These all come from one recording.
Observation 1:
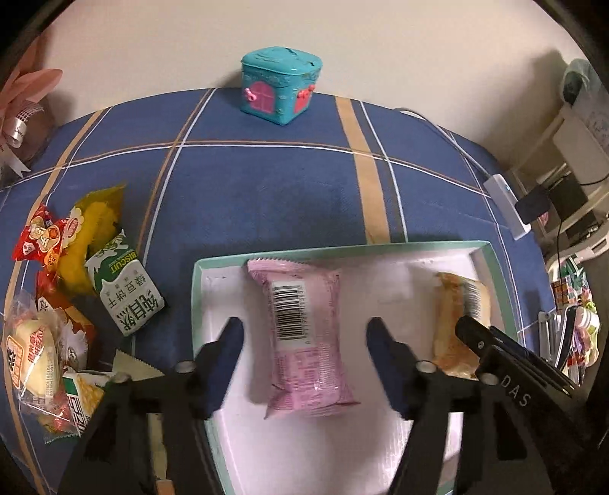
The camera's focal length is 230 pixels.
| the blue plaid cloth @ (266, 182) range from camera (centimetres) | 20.5 |
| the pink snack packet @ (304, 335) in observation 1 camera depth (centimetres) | 12.5 |
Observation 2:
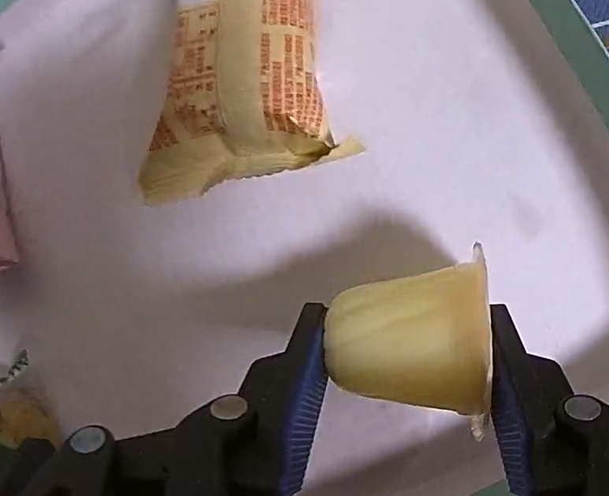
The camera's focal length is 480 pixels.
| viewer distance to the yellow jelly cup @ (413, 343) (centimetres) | 9.8 |
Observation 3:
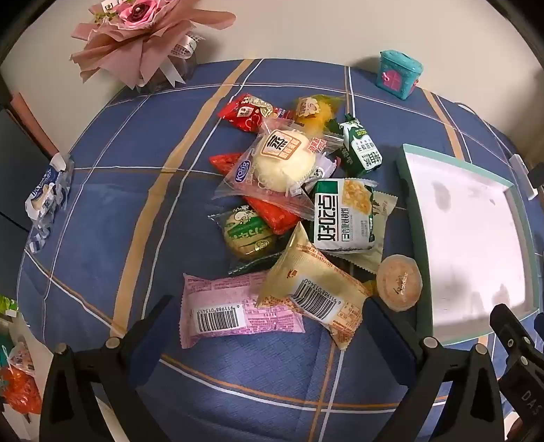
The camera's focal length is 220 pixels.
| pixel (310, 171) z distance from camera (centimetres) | 17.8 |
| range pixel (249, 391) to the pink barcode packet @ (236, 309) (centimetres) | 8.6 |
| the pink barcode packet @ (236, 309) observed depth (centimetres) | 15.7 |
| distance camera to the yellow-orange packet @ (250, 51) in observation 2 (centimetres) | 11.0 |
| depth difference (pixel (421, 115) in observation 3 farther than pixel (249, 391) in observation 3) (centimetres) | 15.7 |
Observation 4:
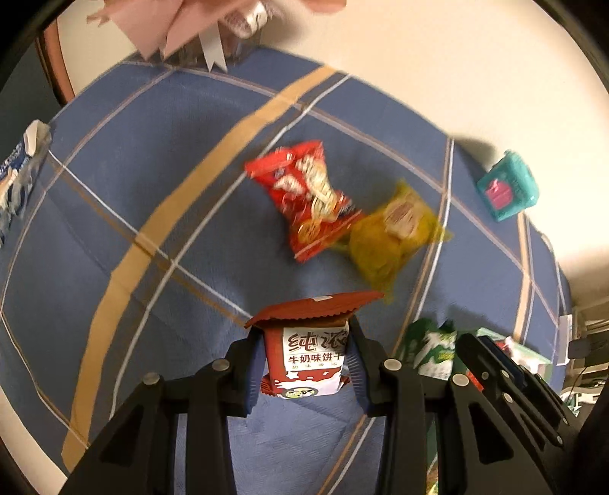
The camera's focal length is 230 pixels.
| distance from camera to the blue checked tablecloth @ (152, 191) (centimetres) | 16.9 |
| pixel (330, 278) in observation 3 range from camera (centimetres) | 13.7 |
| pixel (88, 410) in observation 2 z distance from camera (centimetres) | 15.7 |
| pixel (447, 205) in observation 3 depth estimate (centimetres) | 22.1 |
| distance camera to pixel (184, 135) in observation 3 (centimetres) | 29.6 |
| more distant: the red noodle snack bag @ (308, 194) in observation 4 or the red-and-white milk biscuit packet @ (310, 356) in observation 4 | red noodle snack bag |
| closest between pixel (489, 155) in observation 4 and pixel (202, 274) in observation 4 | pixel (202, 274) in observation 4 |
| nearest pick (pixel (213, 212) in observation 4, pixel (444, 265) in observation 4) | pixel (213, 212) in observation 4 |
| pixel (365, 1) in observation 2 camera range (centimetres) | 14.4 |
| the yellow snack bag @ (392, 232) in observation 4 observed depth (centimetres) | 15.5 |
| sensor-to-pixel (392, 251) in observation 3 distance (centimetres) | 20.0 |
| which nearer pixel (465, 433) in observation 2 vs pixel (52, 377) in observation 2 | pixel (465, 433) in observation 2 |
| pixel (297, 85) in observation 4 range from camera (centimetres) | 24.6 |
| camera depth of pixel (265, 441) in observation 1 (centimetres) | 12.6 |
